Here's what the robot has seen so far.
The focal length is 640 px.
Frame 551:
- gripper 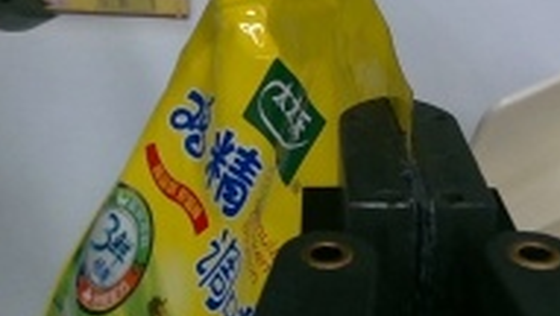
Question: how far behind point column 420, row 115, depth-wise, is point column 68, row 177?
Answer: 0.198 m

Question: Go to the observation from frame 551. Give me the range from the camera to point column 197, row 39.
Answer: 0.196 m

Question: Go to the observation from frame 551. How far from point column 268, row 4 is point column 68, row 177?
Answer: 0.178 m

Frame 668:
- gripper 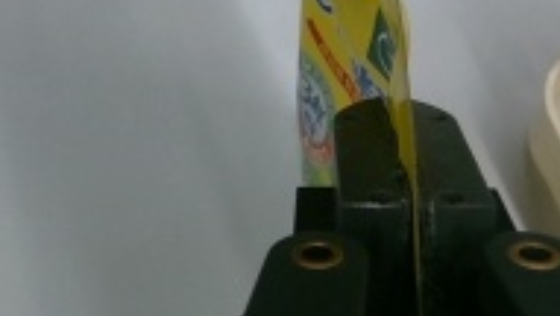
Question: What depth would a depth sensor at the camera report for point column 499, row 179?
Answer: 0.272 m

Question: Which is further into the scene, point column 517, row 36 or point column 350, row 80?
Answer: Point column 517, row 36

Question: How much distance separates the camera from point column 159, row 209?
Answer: 0.282 m

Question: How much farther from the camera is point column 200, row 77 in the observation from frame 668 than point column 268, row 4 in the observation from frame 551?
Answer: 0.134 m

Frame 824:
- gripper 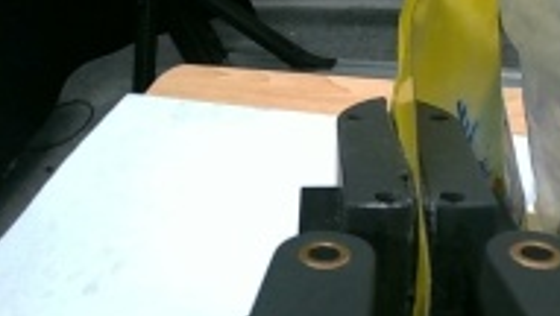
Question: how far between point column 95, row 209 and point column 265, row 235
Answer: 0.157 m

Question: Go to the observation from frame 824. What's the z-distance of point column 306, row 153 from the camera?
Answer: 0.464 m

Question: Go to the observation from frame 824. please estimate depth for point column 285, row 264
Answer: 0.071 m

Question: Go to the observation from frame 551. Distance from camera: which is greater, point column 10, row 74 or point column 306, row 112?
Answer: Point column 10, row 74

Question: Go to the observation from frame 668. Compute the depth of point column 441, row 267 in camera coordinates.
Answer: 0.079 m

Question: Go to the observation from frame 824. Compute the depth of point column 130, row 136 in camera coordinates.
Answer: 0.558 m

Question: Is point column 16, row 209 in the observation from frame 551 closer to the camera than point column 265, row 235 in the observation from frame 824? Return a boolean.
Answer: True

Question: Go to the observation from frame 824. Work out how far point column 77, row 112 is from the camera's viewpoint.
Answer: 1.782 m

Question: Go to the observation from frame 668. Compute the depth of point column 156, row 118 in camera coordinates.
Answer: 0.297 m

